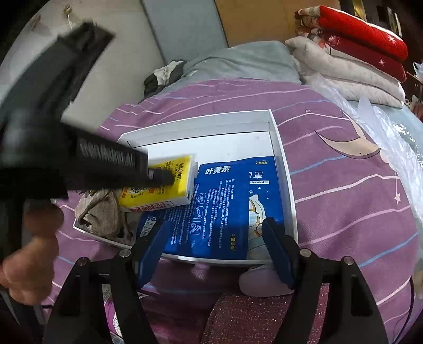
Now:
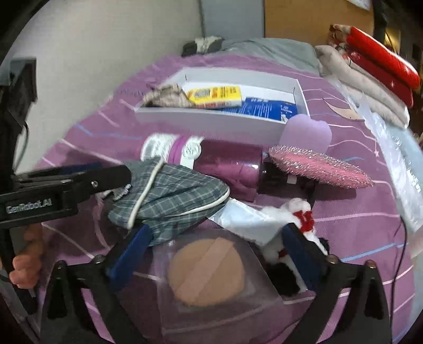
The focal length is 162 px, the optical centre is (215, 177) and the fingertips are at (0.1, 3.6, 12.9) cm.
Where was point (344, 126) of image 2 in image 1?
[354, 182]
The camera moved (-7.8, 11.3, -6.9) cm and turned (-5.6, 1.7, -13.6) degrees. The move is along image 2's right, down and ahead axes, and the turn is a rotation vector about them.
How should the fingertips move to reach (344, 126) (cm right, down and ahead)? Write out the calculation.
Same point in image 1: (354, 182)
Lens distortion: too large to triangulate
Depth: about 20.0 cm
Right of the camera: about 21.9 cm
Down from the camera: about -8.7 cm
Offset = (right, down, depth) - fingertips = (21.9, -8.7, 20.0) - (0.1, 3.6, 12.9) = (21.8, -12.3, 7.1) cm
Between the fingers? no
